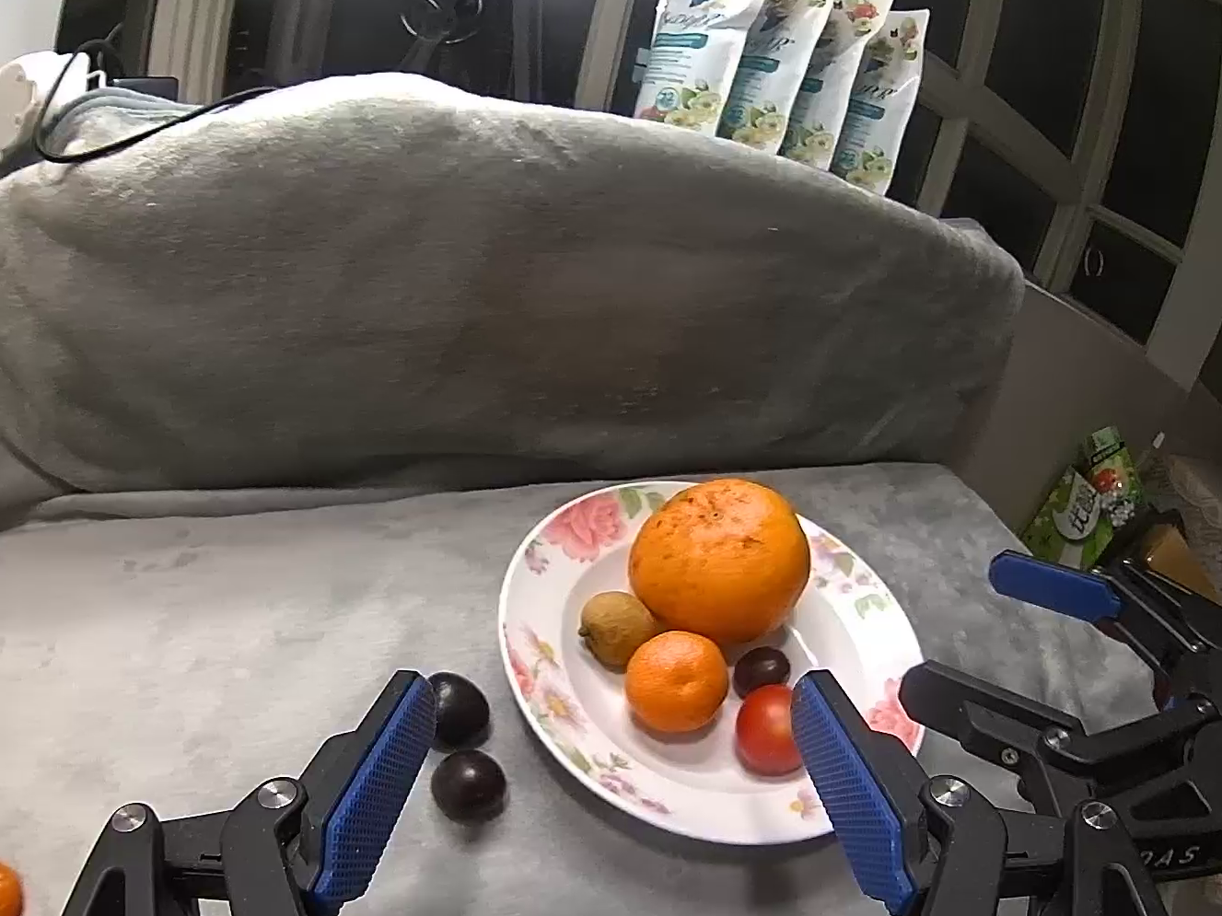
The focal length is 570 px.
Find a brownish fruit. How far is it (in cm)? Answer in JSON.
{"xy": [619, 627], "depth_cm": 21.2}
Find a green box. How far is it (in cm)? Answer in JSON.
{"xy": [1085, 494], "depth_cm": 55.2}
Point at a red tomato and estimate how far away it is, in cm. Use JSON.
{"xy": [766, 729], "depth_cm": 18.2}
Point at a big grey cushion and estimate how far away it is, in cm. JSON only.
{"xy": [439, 303], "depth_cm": 22.3}
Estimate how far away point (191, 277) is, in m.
0.170
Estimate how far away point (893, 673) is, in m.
0.216
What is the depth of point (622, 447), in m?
0.321
